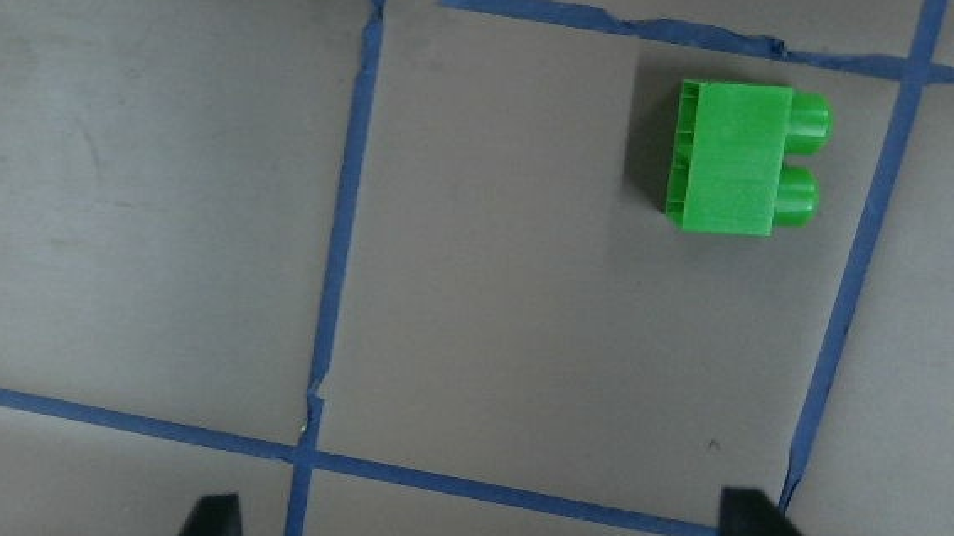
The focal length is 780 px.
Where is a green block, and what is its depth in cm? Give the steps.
Position in the image: (730, 181)
Edges: (739, 233), (759, 85)
Size in the image = sqrt((759 - 739)^2 + (233 - 85)^2) = 149 px
Actual size ≈ 6.1 cm
Depth = focal length * actual size / size in the image = 780 * 6.1 / 149 = 31.9 cm
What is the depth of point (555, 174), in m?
0.36
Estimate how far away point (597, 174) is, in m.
0.36
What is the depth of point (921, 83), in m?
0.34
